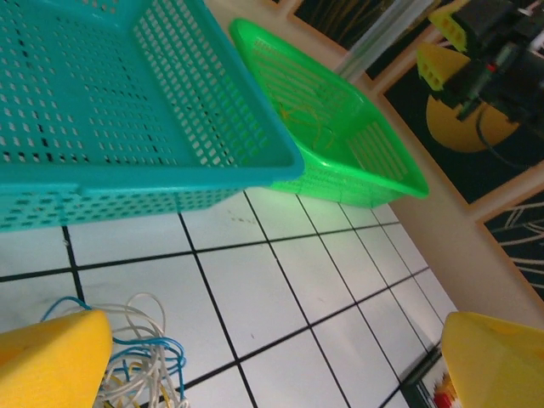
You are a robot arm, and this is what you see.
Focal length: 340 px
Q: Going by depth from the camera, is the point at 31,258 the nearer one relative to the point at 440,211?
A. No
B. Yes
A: B
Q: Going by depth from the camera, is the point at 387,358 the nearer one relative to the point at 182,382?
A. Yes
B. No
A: B
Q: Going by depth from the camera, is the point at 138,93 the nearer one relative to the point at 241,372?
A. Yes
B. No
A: B
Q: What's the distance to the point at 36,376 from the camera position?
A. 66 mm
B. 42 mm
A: A
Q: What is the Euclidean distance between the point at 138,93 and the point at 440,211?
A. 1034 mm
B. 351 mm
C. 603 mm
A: C
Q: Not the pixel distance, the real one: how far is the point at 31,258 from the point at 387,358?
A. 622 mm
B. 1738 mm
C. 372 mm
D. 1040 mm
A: C
